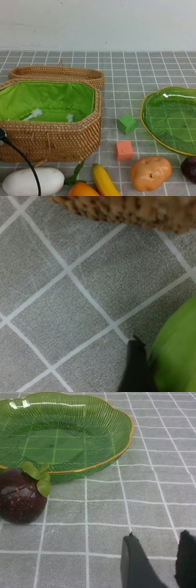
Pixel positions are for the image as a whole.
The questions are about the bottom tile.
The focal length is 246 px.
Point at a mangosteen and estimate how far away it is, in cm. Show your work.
Location: (15, 497)
Endpoints: (15, 523), (21, 463)
Apparent size = sqrt((21 - 15)^2 + (523 - 463)^2) = 60 px
Physical size: about 6.5 cm
Depth = focal length * physical size / apparent size = 246 * 6.5 / 60 = 26.6 cm
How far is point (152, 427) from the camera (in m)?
0.446
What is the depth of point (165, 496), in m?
0.315
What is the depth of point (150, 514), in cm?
29.3
